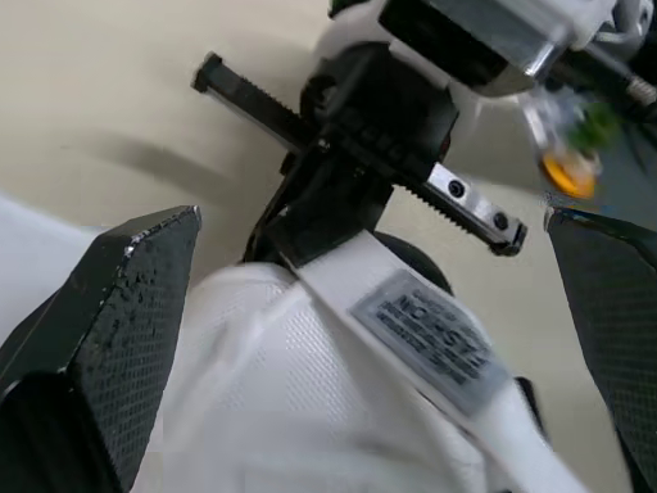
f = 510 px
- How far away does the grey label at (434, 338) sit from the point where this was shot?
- roughly 11.4 centimetres
